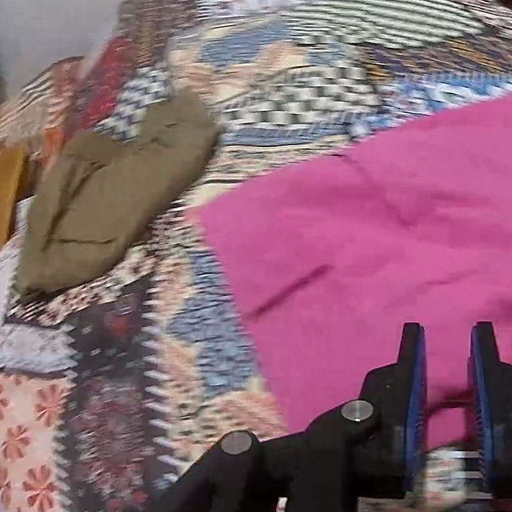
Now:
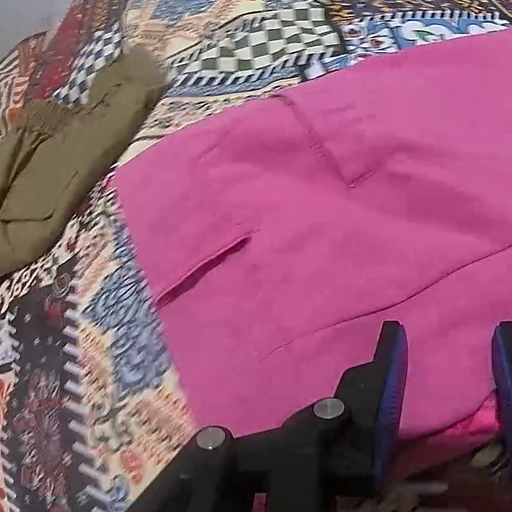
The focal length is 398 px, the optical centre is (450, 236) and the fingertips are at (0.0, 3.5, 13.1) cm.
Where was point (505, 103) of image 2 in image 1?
out of view
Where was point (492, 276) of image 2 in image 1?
out of view
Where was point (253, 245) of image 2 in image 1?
[332, 279]
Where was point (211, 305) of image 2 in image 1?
[299, 324]
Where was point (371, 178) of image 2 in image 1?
[424, 220]
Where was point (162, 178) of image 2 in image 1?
[244, 220]
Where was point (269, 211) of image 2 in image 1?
[341, 246]
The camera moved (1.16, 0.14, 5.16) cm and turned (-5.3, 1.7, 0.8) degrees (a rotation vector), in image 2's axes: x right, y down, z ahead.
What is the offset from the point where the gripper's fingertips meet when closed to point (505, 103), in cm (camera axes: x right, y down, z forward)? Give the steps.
In image 1: out of view, so can't triangulate
Depth ≈ 24.6 cm
Right of the camera ≈ 3.6 cm
Down from the camera ≈ -8.6 cm
Offset = (right, down, depth) − fingertips = (3.6, -8.6, 24.6) − (0.0, 3.5, 13.1) = (3.6, -12.1, 11.5) cm
Between the fingers? no
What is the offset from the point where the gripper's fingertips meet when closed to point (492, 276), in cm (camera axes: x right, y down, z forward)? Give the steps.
In image 1: out of view, so can't triangulate
Depth ≈ 14.0 cm
Right of the camera = (x − centre x) × depth / focal length = (492 − 450) × 14.0 / 398 = 1.5 cm
Down from the camera = (y − centre y) × depth / focal length = (276 − 236) × 14.0 / 398 = 1.4 cm
Offset = (right, down, depth) − fingertips = (1.5, 1.4, 14.0) − (0.0, 3.5, 13.1) = (1.5, -2.1, 0.9) cm
Between the fingers? maybe
